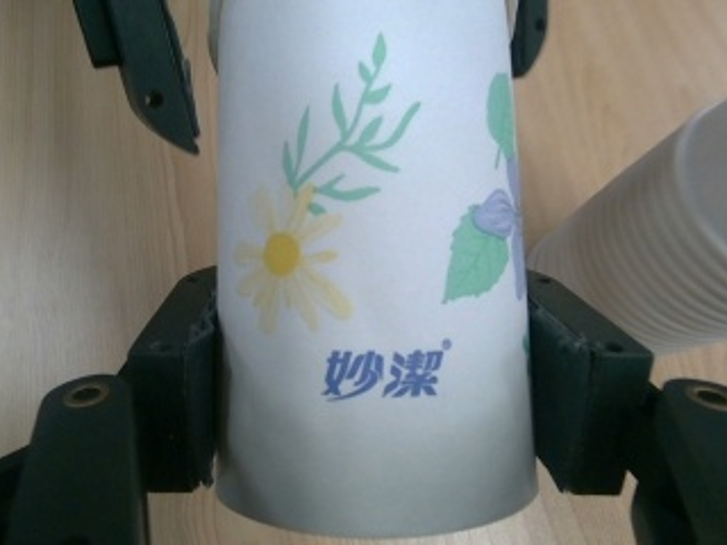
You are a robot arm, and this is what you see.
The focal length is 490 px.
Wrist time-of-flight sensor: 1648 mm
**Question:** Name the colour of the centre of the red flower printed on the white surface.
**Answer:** The flower is yellow, with a darker yellow centre.

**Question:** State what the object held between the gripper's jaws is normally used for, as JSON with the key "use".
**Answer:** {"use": "holding drinks"}

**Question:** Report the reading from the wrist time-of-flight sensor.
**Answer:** 1648 mm

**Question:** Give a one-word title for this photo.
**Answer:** Cups

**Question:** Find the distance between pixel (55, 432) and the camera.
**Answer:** approximately 5.7 centimetres

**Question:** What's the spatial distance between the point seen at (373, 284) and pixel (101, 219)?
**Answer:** approximately 20.0 centimetres

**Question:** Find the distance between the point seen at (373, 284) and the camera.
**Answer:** approximately 7.2 centimetres

